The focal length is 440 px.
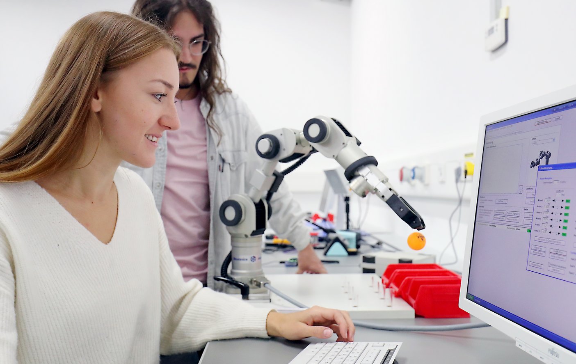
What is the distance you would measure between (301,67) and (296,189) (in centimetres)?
107

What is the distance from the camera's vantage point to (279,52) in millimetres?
3830

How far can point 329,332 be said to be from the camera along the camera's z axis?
74cm

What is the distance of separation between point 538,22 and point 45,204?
1.17 metres

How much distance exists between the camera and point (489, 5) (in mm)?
1304

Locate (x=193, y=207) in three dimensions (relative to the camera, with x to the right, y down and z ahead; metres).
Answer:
(-0.30, 0.08, 1.38)

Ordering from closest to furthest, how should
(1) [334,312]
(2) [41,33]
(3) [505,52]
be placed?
(1) [334,312], (3) [505,52], (2) [41,33]

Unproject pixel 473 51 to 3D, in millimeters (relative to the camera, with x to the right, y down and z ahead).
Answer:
(625, -438, 1456)

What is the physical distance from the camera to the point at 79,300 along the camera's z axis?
0.72 metres

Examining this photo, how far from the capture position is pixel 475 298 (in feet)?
2.20

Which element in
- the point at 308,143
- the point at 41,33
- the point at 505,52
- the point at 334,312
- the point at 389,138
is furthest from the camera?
the point at 41,33

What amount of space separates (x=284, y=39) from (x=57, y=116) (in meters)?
3.30

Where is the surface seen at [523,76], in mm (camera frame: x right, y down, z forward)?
(628, -281, 1150)

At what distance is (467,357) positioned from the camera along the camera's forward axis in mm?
685

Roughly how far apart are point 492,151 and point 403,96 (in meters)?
1.72

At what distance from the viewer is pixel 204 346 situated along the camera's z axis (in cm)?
85

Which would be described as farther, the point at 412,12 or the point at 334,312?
the point at 412,12

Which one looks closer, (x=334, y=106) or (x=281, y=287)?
(x=281, y=287)

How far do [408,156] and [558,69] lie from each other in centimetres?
121

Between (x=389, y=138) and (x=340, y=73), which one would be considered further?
(x=340, y=73)

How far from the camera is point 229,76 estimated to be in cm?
380

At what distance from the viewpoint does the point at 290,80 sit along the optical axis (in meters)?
3.82

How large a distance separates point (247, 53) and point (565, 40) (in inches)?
123
